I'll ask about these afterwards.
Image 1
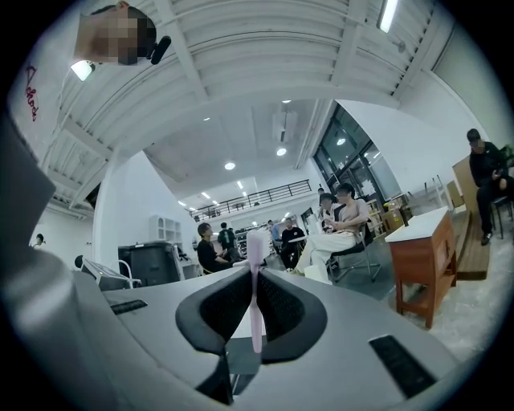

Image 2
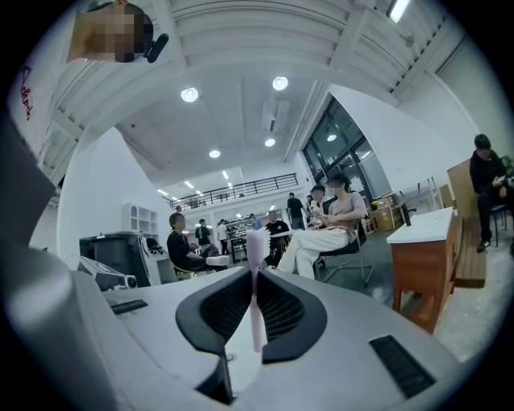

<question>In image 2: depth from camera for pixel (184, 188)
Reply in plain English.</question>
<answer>It's roughly 20.5 feet from the lens.</answer>
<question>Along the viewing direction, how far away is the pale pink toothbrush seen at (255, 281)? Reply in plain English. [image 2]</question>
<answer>Somewhere near 0.3 feet.</answer>
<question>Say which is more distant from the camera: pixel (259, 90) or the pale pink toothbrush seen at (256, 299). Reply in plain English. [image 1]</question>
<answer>It would be pixel (259, 90).</answer>
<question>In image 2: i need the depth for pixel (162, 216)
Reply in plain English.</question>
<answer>The camera is 10.0 feet from pixel (162, 216).</answer>
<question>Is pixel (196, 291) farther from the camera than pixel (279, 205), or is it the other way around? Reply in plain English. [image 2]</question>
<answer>Pixel (279, 205) is the farther one.</answer>
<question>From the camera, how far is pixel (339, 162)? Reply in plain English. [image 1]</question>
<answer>Somewhere near 14.6 feet.</answer>
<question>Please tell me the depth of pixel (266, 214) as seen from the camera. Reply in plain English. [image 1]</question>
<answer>Pixel (266, 214) sits about 21.2 feet away.</answer>
